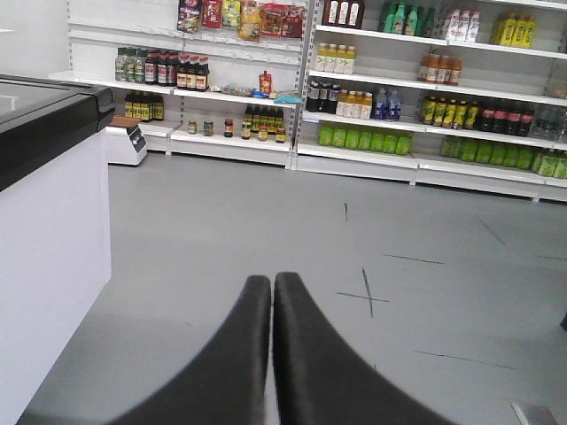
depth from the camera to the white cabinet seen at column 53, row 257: 2.8 feet
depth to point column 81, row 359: 4.5 feet
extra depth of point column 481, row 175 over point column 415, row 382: 5.8 feet
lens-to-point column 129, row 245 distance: 6.6 feet
